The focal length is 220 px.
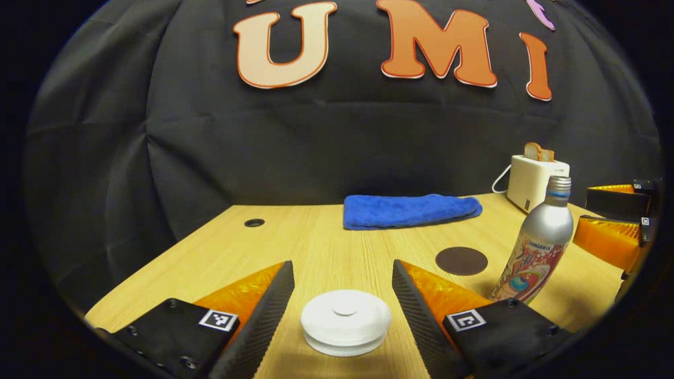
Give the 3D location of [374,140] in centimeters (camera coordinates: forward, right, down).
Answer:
(54.3, 9.9, -14.6)

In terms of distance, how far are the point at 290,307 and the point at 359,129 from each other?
47.7 cm

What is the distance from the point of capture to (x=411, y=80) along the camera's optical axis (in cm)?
45.8

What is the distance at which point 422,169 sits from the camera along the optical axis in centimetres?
56.6

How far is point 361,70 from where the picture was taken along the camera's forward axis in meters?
0.464

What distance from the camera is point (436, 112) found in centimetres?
48.9

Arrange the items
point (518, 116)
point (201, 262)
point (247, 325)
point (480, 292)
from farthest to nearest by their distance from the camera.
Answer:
point (518, 116)
point (201, 262)
point (480, 292)
point (247, 325)

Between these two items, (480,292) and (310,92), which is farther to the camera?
(310,92)

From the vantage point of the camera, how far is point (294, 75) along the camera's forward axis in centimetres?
48.4

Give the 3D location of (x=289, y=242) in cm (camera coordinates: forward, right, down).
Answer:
(44.1, -10.2, 12.9)

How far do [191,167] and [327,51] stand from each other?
22.33 inches

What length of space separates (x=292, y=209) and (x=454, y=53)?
0.690 metres

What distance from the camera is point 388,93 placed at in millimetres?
484

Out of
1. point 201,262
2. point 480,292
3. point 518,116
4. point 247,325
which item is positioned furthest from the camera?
point 518,116

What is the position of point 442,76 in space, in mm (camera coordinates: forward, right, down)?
(434, 274, -330)

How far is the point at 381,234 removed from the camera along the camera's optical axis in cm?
45.3

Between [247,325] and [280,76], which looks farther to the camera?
[280,76]

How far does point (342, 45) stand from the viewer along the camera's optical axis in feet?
1.432

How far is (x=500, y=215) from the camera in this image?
442 mm

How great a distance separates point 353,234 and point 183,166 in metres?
0.572

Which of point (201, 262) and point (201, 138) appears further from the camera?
point (201, 138)

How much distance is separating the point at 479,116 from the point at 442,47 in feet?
0.790

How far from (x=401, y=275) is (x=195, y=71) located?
2.456 ft
